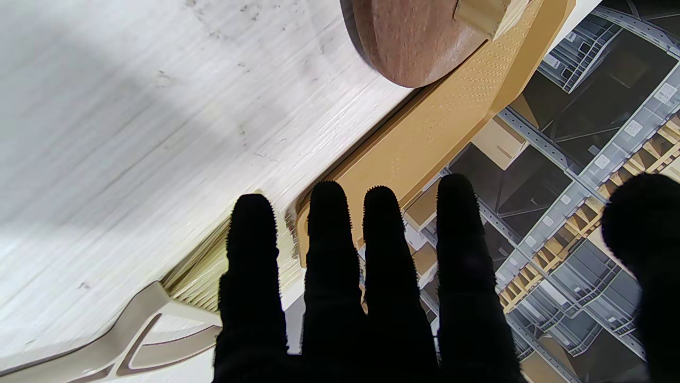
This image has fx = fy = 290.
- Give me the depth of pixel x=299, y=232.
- Roughly 23.2 cm.
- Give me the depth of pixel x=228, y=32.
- Roughly 9.8 cm.
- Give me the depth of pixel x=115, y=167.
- Roughly 10.3 cm.
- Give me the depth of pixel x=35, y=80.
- Roughly 7.3 cm.
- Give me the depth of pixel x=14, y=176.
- Roughly 8.4 cm.
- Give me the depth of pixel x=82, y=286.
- Roughly 12.9 cm.
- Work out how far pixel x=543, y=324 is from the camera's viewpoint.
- Roughly 48.1 cm.
